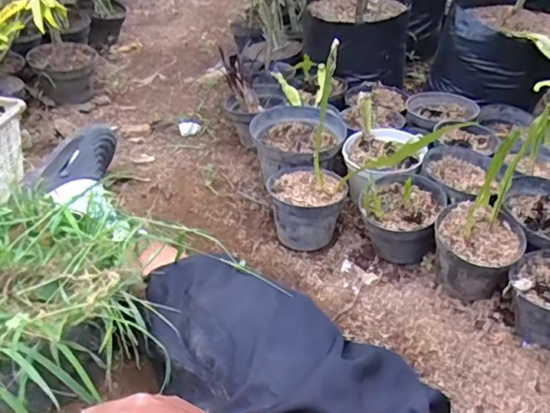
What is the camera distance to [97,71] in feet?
5.409

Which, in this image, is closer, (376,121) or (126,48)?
(376,121)

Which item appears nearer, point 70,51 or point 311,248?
point 311,248

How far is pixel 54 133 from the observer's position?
4.285ft

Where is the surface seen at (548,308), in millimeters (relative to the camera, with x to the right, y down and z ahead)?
(368, 138, 687)

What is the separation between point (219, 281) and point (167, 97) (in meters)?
0.973

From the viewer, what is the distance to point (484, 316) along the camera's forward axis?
2.542ft

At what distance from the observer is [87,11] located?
1.763 m

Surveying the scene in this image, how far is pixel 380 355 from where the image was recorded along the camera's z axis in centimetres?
54.0

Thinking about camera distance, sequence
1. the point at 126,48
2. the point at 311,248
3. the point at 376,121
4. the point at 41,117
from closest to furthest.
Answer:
the point at 311,248, the point at 376,121, the point at 41,117, the point at 126,48

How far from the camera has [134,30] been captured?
2.002m

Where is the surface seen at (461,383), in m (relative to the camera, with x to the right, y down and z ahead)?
(0.244, 0.231, 0.673)

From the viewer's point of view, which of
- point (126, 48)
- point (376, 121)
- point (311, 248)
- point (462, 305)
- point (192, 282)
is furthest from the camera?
point (126, 48)

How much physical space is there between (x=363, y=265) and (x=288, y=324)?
32.7 cm

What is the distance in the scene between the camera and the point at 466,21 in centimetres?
114.6

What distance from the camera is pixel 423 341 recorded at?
732mm

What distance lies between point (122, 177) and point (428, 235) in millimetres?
658

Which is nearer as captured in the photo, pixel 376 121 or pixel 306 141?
pixel 306 141

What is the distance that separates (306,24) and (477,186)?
62.5 centimetres

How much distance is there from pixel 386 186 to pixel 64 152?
59.0cm

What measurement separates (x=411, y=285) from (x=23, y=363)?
55.1cm

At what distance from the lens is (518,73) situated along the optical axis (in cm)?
112.2

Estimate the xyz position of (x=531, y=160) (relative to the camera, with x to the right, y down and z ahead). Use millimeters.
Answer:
(494, -88, 985)
